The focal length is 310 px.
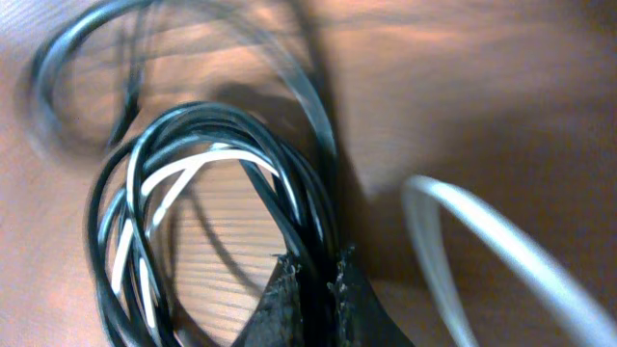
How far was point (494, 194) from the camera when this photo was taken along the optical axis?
0.271ft

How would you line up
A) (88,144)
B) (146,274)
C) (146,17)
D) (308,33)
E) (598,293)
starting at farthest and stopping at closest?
(88,144)
(146,17)
(146,274)
(308,33)
(598,293)

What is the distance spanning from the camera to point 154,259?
0.471 feet

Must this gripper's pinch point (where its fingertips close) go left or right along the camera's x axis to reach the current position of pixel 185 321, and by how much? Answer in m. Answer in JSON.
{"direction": "left", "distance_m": 0.055}

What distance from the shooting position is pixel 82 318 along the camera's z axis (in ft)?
0.63

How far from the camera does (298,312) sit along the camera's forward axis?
68mm

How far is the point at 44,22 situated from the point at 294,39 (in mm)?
229

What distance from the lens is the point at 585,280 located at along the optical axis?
0.239ft

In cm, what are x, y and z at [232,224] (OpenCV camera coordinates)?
(-3.0, 2.2, 13.0)

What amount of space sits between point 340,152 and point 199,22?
9.5cm

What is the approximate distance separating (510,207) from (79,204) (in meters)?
0.23

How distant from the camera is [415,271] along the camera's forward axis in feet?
0.30

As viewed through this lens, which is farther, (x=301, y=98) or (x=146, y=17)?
(x=146, y=17)

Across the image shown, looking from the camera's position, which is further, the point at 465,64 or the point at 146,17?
the point at 146,17

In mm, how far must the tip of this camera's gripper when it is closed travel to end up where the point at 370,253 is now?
23

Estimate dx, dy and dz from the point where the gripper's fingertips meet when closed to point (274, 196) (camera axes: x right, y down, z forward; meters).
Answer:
(-0.011, -0.027, 0.013)

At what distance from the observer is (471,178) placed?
85 mm

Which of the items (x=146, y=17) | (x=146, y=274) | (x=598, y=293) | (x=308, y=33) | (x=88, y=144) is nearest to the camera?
(x=598, y=293)

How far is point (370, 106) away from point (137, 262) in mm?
127

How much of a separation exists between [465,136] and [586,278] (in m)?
0.04

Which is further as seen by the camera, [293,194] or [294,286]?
[293,194]

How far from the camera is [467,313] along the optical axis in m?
0.09

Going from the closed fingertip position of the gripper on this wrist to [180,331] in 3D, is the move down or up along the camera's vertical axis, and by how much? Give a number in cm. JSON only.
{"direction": "down", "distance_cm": 3.9}

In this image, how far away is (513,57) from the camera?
0.08 m

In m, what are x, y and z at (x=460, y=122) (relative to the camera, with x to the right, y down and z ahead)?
(0.043, -0.014, 0.087)

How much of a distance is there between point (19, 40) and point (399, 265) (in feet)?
1.10

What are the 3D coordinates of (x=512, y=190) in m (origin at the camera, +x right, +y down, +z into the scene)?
(0.054, 0.005, 0.080)
